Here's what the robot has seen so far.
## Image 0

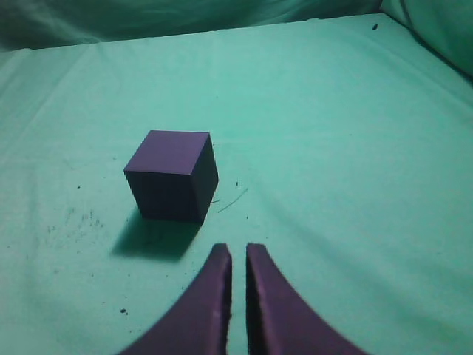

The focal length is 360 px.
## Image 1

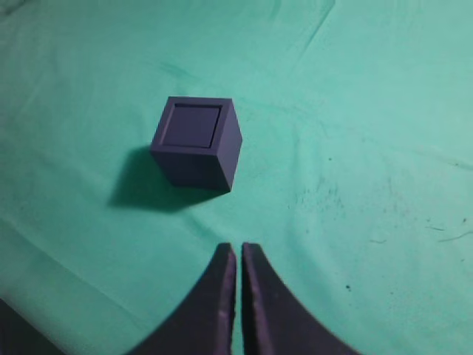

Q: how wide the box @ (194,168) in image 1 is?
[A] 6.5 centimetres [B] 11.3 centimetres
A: B
